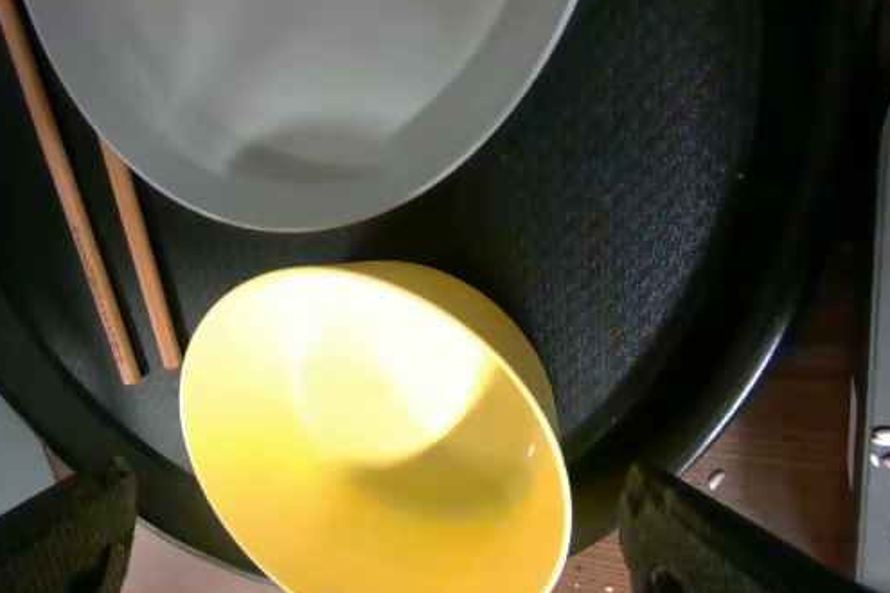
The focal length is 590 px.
**Question:** Horizontally speaking, is the black tray near <628, 220> right of the tool tip? (yes/no)
**Answer:** Yes

**Question:** Check whether the small yellow bowl near <369, 405> sits less than 0.2 m away from the jaw tips. (yes/no)
**Answer:** Yes

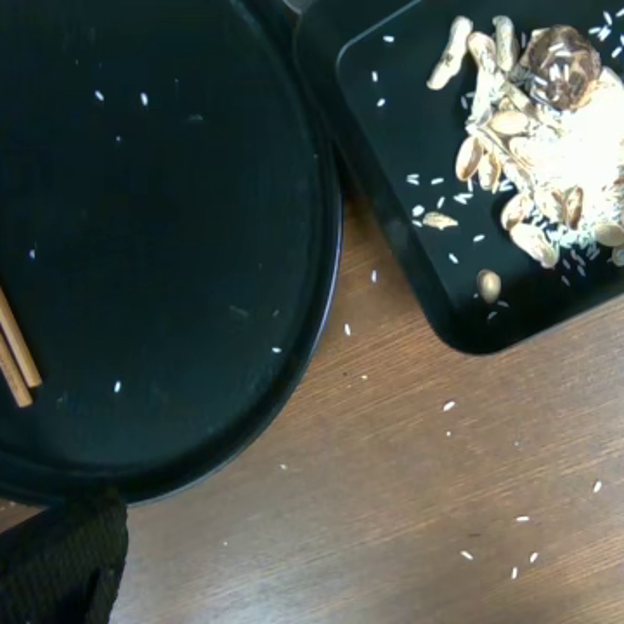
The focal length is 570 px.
**Question:** Check whether the black tray near <401, 137> sits less than 0.1 m away from the jaw tips. (yes/no)
**Answer:** No

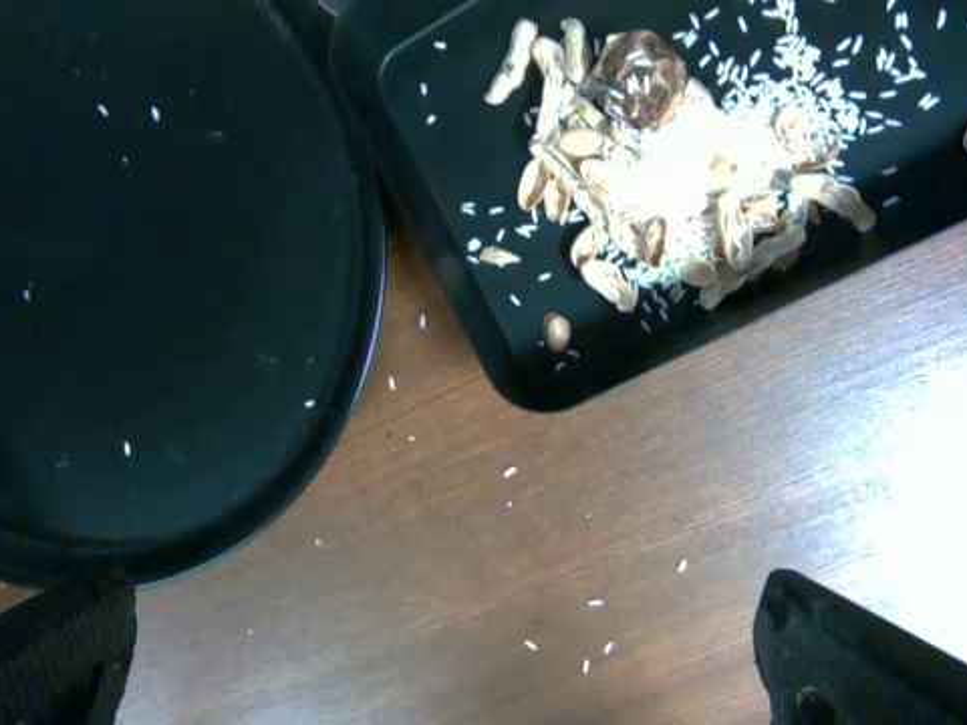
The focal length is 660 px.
**Question:** Check whether the black tray near <454, 162> sits less than 0.42 m away from the jaw tips. (yes/no)
**Answer:** Yes

